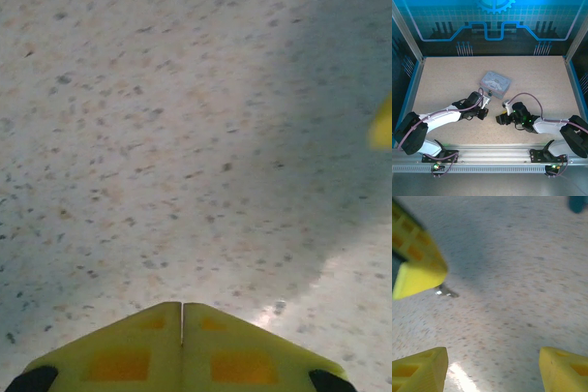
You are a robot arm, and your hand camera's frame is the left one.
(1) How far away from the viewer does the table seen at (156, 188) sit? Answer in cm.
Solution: Estimated at 16 centimetres.
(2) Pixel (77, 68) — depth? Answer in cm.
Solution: 15 centimetres, roughly.
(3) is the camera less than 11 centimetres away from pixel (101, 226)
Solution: no
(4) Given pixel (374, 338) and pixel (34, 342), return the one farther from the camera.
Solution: Pixel (374, 338).
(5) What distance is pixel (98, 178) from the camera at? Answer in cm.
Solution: Roughly 15 centimetres from the viewpoint.
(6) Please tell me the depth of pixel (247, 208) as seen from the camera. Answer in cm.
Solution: Roughly 17 centimetres.
